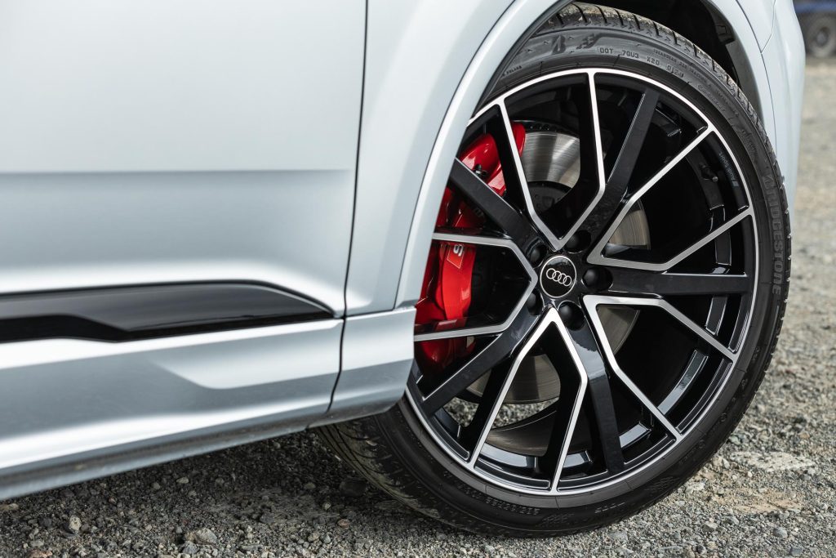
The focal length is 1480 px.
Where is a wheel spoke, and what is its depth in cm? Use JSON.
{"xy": [588, 177], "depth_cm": 201.1}
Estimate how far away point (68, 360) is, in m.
1.63
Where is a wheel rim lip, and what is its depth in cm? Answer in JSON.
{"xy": [606, 261], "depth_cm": 203.2}
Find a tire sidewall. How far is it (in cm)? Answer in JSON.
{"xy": [753, 344], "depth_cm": 213.5}
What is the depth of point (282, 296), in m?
1.74
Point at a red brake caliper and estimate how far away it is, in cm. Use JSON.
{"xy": [457, 258], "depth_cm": 202.2}
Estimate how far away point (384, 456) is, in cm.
194.0
